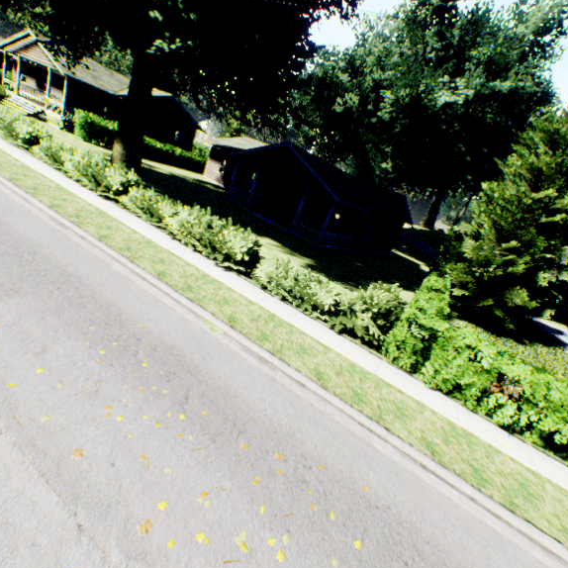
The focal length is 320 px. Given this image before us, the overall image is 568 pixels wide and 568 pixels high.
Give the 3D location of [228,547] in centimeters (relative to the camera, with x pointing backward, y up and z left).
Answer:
(-357, -300, 63)

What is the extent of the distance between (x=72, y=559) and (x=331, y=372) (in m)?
5.56

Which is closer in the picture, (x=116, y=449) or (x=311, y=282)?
(x=116, y=449)

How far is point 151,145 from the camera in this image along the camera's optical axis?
32645 mm

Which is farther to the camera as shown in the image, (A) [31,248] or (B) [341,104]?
(B) [341,104]

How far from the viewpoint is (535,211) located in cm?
1542

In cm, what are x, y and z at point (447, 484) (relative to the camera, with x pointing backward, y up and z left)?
(-569, -371, -303)

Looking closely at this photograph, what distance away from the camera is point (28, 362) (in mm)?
4978

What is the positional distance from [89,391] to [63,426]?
2.29 ft

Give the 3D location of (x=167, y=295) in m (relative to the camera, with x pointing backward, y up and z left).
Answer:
(-8.51, -0.32, 3.07)

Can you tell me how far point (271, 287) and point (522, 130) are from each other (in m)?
58.5

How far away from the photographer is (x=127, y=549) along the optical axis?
3.26 metres

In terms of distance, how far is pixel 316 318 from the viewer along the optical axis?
34.0 ft

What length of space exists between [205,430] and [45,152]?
1771cm

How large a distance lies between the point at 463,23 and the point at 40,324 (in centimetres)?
3897

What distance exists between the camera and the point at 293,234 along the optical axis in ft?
76.1

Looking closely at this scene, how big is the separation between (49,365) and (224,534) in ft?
12.0

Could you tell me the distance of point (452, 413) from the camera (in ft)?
25.8

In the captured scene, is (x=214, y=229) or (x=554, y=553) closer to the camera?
(x=554, y=553)

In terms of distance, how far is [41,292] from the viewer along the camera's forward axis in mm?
6707

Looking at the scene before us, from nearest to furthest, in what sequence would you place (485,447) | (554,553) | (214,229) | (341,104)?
(554,553), (485,447), (214,229), (341,104)

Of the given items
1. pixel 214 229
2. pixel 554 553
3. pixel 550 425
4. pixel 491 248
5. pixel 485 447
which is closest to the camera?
pixel 554 553

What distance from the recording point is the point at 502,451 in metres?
7.06
